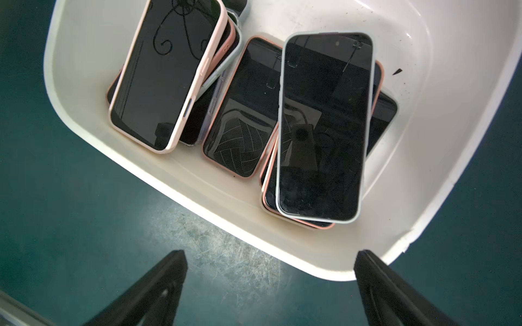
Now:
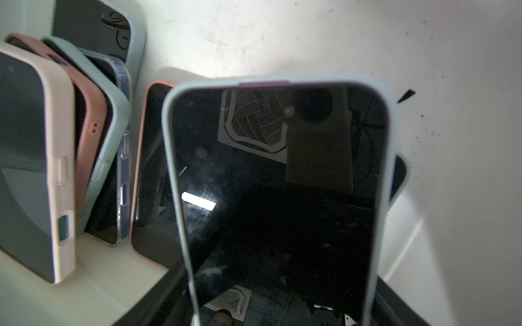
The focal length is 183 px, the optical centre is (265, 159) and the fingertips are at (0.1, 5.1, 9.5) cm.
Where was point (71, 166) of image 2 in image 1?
[208, 66]
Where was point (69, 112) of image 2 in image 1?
[222, 32]
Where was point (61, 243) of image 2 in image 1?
[182, 118]
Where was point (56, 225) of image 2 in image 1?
[186, 103]
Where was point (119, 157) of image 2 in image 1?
[220, 78]
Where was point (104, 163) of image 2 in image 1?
[216, 75]
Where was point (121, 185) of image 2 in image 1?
[213, 98]
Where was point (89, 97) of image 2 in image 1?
[233, 28]
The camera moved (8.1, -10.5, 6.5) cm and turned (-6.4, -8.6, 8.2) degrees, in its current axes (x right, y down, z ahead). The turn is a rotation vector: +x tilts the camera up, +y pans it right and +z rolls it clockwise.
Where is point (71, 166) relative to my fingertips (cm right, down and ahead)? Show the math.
In image 1: (208, 66)
Lens distortion: small
Without the rotation = (208, 66) rotated by (6.4, 8.6, -8.2) degrees = (220, 51)
Parallax in x = 220 - 71 = 149 px
Pixels from centre = 220 - 265 = -45 px
Depth = (focal length * move right - pixels from centre * move ahead) / parallax = (183 * 8.1 - (-45) * 6.5) / 149 = (1482.3 - (-292.5)) / 149 = 1774.8 / 149 = 11.9 cm
Right of the camera = (x - centre x) * depth / focal length = (71 - 265) * 11.9 / 183 = -12.6 cm
Down from the camera = (y - centre y) * depth / focal length = (166 - 159) * 11.9 / 183 = 0.5 cm
From the fingertips = (right, down, depth) - fingertips = (-12.6, 0.5, 11.9) - (0.1, 5.1, 9.5) = (-12.7, -4.6, 2.4) cm
Between the fingers? no
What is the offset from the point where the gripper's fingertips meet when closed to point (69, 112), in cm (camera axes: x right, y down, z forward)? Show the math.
In image 1: (222, 32)
Lens distortion: small
Without the rotation = (222, 32) rotated by (6.4, 8.6, -8.2) degrees = (228, 10)
Parallax in x = 228 - 69 = 159 px
Pixels from centre = 228 - 265 = -37 px
Depth = (focal length * move right - pixels from centre * move ahead) / parallax = (183 * 8.1 - (-37) * 6.5) / 159 = (1482.3 - (-240.5)) / 159 = 1722.8 / 159 = 10.8 cm
Right of the camera ≈ -11.6 cm
Down from the camera ≈ -2.6 cm
From the fingertips = (right, down, depth) - fingertips = (-11.6, -2.6, 10.8) - (0.1, 5.1, 9.5) = (-11.7, -7.7, 1.3) cm
Between the fingers? no
